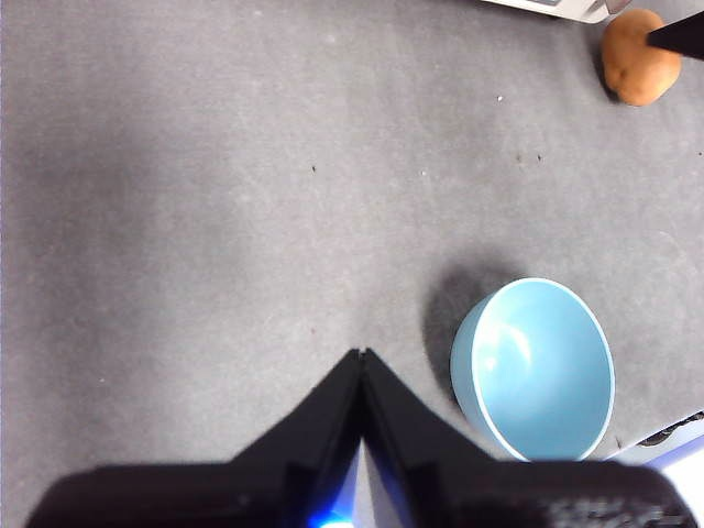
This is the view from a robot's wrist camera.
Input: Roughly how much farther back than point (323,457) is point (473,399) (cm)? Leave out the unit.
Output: 22.5
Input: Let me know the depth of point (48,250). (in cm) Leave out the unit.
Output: 26.2
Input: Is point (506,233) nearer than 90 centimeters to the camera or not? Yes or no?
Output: yes
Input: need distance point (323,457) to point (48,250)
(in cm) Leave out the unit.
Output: 24.3
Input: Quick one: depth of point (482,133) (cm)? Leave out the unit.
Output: 41.3
